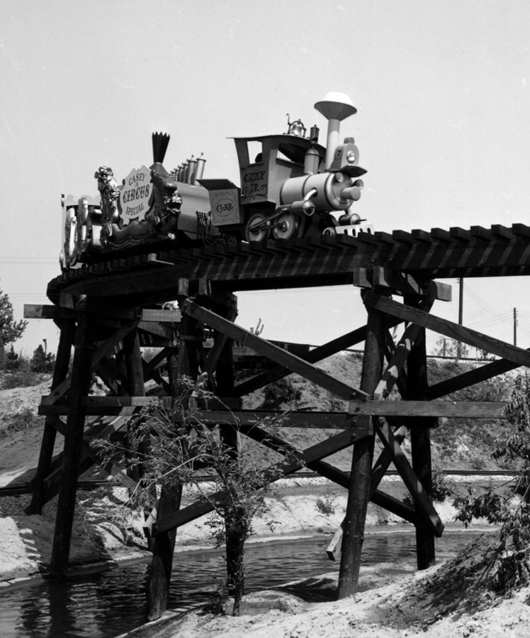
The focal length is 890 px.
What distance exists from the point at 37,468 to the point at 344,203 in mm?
11650

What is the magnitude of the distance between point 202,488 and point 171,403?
10956 mm

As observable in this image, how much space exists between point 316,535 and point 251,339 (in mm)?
11755

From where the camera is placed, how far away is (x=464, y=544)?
2202cm

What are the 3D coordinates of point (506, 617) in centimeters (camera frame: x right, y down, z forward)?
(246, 304, 905)

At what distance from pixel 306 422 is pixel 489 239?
3804 mm

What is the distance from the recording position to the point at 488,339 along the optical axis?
1152cm

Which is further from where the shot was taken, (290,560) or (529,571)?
(290,560)

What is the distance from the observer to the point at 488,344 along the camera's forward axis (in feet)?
37.7

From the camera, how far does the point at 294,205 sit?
13.8 metres

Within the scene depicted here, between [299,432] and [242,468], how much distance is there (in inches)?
945

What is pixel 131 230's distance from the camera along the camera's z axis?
16.5m

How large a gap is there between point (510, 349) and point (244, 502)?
4117mm

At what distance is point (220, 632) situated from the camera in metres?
11.5

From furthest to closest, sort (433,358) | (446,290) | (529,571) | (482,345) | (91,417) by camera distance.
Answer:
1. (433,358)
2. (91,417)
3. (446,290)
4. (482,345)
5. (529,571)

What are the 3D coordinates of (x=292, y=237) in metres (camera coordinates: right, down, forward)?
(0.44, -1.29, 13.99)

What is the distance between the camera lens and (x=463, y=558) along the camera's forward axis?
36.7 feet

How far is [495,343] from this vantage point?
37.6 feet

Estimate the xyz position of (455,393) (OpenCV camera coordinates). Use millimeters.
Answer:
(9065, 3549, 42094)

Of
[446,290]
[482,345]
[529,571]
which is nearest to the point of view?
[529,571]

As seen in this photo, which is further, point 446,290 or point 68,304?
point 68,304

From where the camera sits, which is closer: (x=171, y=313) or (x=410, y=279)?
(x=410, y=279)

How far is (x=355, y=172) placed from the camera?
46.0ft
